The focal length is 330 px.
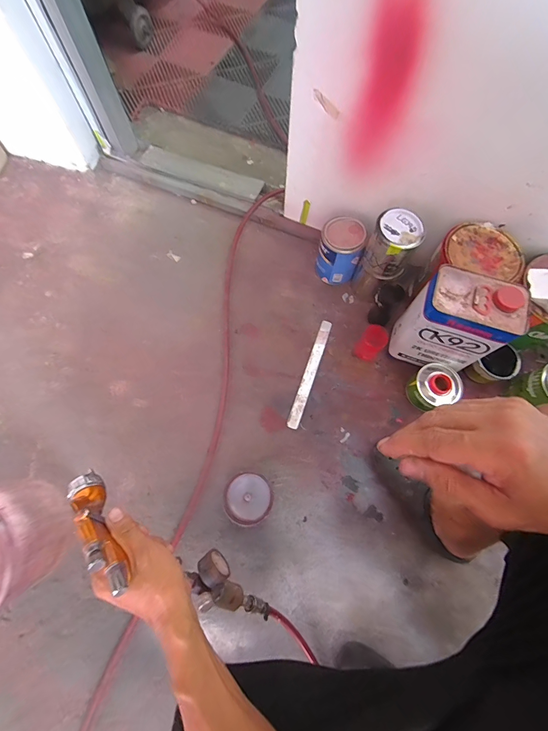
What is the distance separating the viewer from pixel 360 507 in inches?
27.93

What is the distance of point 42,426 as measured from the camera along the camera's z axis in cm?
74.6

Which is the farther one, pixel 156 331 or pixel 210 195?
pixel 210 195

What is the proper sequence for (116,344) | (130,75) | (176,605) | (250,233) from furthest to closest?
(130,75)
(250,233)
(116,344)
(176,605)

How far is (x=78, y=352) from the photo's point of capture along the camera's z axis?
0.810 metres

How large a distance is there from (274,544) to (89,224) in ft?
3.177

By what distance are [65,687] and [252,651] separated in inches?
13.46

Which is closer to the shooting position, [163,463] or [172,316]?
[163,463]

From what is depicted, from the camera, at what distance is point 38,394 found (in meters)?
0.769

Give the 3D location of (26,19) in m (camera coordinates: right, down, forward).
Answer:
(-0.545, -0.761, 0.724)

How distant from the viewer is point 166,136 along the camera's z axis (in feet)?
3.540

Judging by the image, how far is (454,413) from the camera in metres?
0.251

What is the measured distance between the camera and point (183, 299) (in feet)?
2.828

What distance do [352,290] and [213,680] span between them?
79.3 cm

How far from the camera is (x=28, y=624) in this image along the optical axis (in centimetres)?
62.7

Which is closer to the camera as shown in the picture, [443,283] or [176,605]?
[176,605]

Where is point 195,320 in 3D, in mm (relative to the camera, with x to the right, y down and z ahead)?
(-202, -116, 846)

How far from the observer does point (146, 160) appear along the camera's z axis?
0.977m

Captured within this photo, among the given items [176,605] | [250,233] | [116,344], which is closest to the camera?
[176,605]

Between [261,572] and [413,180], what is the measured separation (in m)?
0.877

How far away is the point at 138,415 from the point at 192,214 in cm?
59.6

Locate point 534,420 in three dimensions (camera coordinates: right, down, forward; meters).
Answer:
(0.179, 0.038, 0.226)

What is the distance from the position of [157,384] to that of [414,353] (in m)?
0.602
